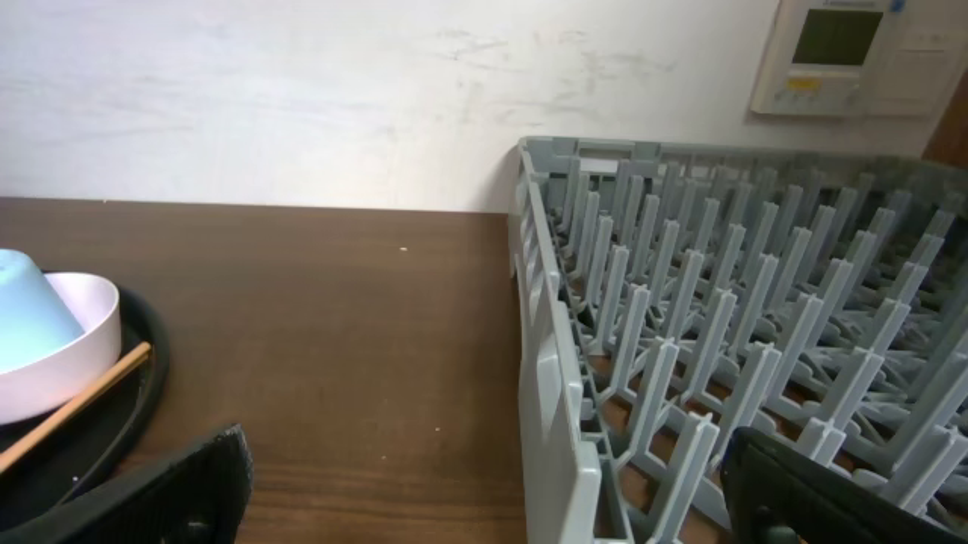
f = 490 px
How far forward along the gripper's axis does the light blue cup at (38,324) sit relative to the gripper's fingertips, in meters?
about 0.189 m

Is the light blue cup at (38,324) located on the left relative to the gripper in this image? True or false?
true

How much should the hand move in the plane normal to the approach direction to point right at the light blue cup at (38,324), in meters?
left: 0.278 m, down: 0.086 m

